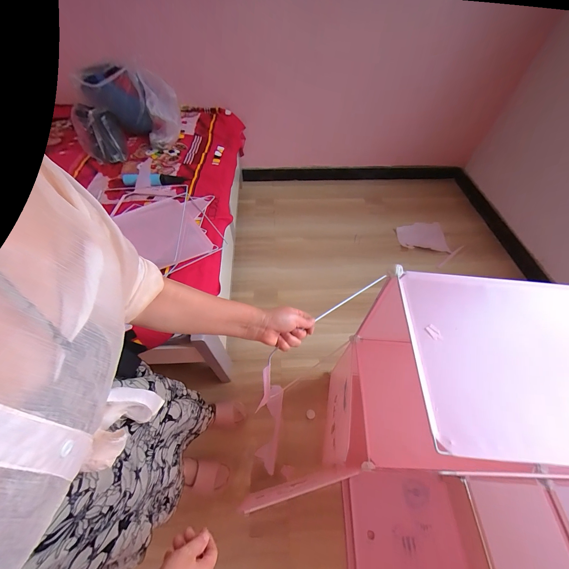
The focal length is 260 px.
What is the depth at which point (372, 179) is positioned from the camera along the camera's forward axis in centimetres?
209.2

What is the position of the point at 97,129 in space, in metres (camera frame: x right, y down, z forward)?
(-0.937, -0.776, 1.302)

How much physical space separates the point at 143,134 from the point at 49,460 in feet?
5.735

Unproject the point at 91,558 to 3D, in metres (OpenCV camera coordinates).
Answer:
(-0.256, 0.363, 0.344)

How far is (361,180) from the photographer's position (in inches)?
83.57

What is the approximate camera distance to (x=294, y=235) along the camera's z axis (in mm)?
1745

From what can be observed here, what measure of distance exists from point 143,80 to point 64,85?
0.337 m

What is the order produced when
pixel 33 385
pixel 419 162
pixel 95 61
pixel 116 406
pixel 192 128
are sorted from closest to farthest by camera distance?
pixel 33 385
pixel 116 406
pixel 95 61
pixel 192 128
pixel 419 162

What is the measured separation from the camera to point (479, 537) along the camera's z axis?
848mm

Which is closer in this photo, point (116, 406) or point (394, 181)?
point (116, 406)

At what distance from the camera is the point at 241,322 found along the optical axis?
0.413 m

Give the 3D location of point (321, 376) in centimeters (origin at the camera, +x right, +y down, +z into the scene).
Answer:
(17.1, 42.0, 118.5)

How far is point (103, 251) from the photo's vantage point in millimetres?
235

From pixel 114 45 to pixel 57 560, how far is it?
1720 mm

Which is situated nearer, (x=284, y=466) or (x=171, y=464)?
(x=171, y=464)

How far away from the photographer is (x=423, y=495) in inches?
36.98

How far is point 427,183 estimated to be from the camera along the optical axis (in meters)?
1.921

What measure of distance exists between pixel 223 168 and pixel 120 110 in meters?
0.557

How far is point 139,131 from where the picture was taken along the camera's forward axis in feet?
4.697

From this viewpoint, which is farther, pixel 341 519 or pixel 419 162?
pixel 419 162

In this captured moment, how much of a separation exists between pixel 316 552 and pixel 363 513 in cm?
20.3

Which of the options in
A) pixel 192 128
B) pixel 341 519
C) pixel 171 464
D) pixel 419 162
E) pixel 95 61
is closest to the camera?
pixel 171 464

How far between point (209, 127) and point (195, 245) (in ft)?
3.443
